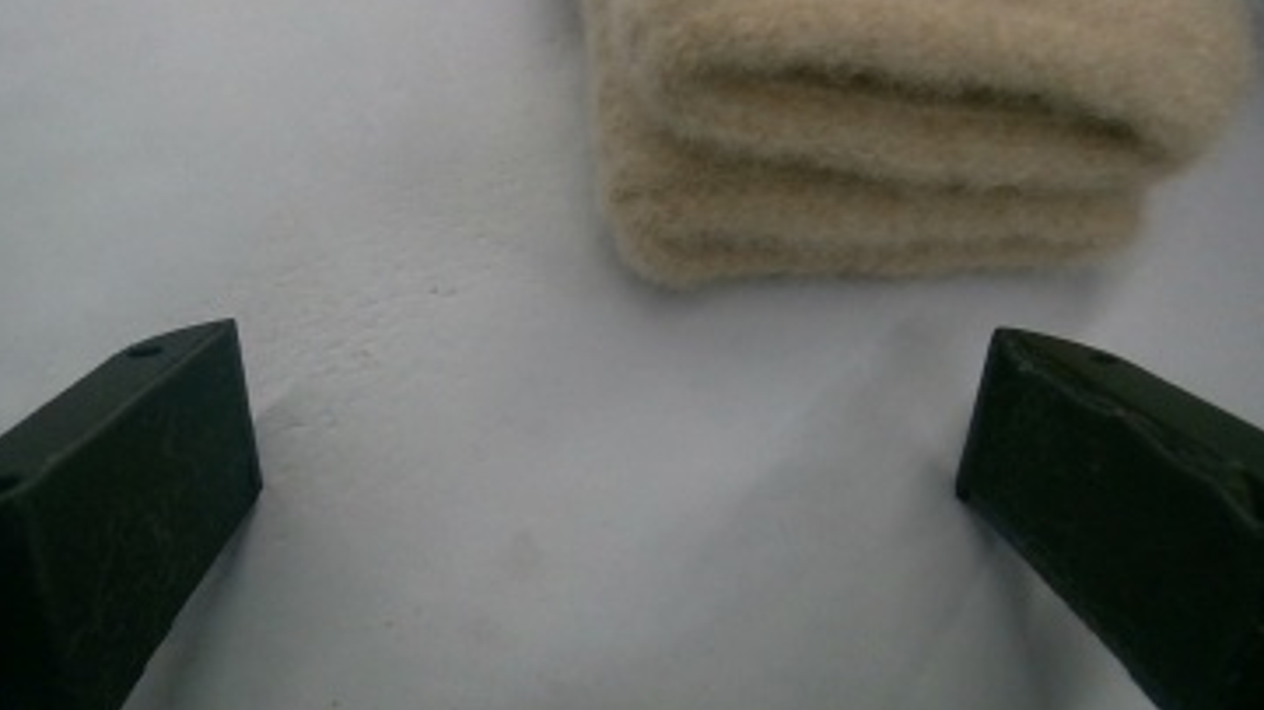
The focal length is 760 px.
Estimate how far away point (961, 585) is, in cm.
9.4
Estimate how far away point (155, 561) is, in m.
0.071
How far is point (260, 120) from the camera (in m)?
0.122
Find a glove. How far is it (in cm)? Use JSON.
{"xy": [901, 117], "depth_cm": 8.6}
